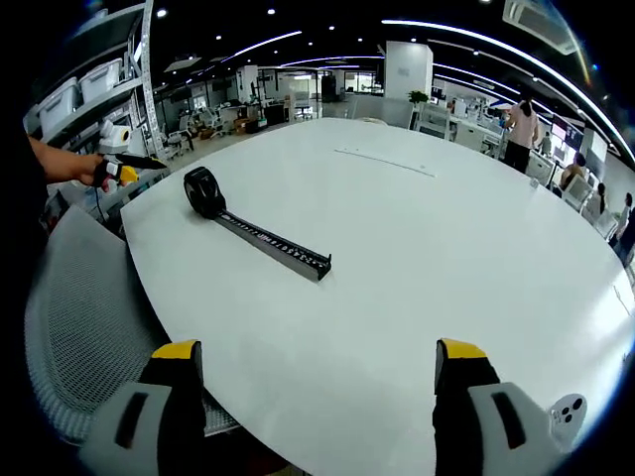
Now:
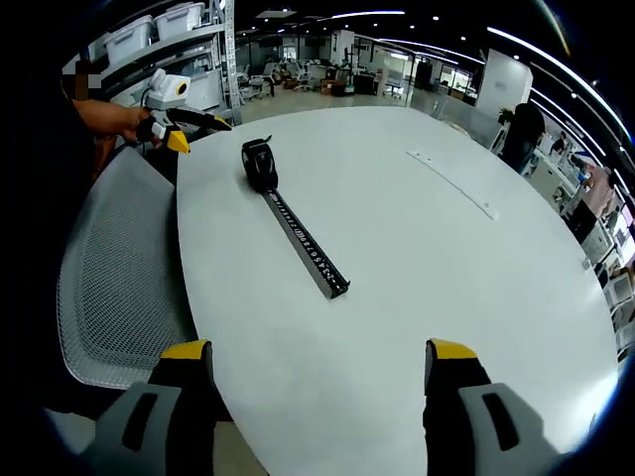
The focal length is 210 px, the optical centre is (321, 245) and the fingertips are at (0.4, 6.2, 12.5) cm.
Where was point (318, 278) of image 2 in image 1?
[297, 266]
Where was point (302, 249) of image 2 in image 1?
[270, 248]
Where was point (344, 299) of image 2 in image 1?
[331, 276]
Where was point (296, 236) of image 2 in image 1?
[260, 240]
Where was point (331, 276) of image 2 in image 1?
[310, 259]
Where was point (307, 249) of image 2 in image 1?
[276, 246]
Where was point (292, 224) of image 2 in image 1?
[252, 232]
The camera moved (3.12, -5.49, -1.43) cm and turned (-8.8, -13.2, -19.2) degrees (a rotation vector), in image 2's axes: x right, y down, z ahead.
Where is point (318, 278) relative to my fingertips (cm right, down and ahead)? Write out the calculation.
In image 1: (297, 266)
Lens distortion: small
Corrected for the turn = (297, 266) rotated by (8.8, 13.2, 19.2) degrees = (345, 233)
Parallax in y = 233 - 278 = -45 px
Pixels from centre = 233 - 245 = -12 px
Depth = (focal length × move down - pixels from centre × move ahead) / parallax = (210 × (-5.49) - (-12) × (-1.43)) / (-45) = (-1152.9 - 17.16) / (-45) = -1170.06 / (-45) = 26.0 cm
Right of the camera = (x - centre x) × depth / focal length = (318 - 321) × 26.0 / 210 = -0.4 cm
Down from the camera = (y - centre y) × depth / focal length = (278 - 245) × 26.0 / 210 = 4.1 cm
Offset = (right, down, depth) - fingertips = (-0.4, 4.1, 26.0) - (0.4, 6.2, 12.5) = (-0.8, -2.1, 13.5) cm
Between the fingers? no
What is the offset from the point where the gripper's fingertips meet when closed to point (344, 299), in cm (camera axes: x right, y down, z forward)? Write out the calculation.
In image 1: (331, 276)
Lens distortion: small
Corrected for the turn = (331, 276) rotated by (8.8, 13.2, 19.2) degrees = (374, 254)
Parallax in y = 254 - 299 = -45 px
Pixels from centre = 254 - 245 = 9 px
Depth = (focal length × move down - pixels from centre × move ahead) / parallax = (210 × (-5.49) - 9 × (-1.43)) / (-45) = (-1152.9 - (-12.87)) / (-45) = -1140.03 / (-45) = 25.3 cm
Right of the camera ≈ 2.8 cm
Down from the camera ≈ 6.7 cm
Offset = (right, down, depth) - fingertips = (2.8, 6.7, 25.3) - (0.4, 6.2, 12.5) = (2.4, 0.5, 12.8) cm
Between the fingers? no
